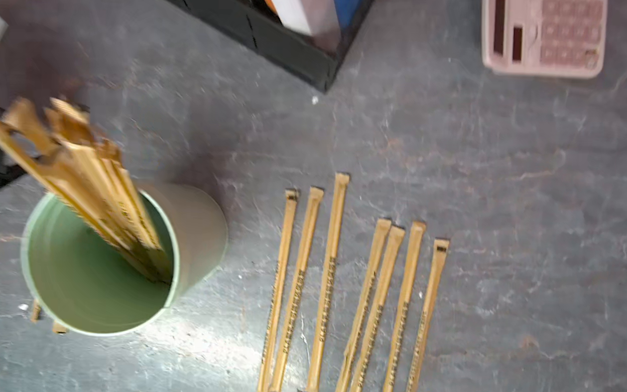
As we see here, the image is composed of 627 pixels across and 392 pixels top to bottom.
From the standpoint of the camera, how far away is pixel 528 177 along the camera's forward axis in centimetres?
39.2

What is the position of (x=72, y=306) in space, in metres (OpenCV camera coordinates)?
(-0.176, 0.075, 0.230)

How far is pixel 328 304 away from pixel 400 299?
3.20 inches

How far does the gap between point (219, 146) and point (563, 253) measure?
15.71 inches

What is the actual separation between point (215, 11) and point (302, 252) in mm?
243

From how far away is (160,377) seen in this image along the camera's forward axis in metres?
0.369

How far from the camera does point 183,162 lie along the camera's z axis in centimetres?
37.5

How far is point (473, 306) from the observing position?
0.386 meters

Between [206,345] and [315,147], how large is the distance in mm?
245

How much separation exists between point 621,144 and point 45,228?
0.556 m

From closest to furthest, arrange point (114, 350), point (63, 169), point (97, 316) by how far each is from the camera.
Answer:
point (63, 169) → point (97, 316) → point (114, 350)

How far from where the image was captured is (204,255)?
28.2 centimetres

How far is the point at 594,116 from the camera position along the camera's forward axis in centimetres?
39.6

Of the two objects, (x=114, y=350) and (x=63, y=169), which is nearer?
(x=63, y=169)

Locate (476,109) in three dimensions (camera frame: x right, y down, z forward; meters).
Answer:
(0.177, -0.086, 0.391)

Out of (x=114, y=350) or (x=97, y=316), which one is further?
(x=114, y=350)

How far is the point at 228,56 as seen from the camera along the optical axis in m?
0.380

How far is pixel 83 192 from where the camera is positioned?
0.620 ft

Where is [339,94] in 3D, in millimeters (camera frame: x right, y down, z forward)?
(27, -102, 385)

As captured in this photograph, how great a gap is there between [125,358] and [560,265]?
0.504 meters

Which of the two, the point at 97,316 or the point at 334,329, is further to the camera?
the point at 334,329

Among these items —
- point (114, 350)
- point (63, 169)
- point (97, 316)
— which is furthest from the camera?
point (114, 350)

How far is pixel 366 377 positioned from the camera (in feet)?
1.243
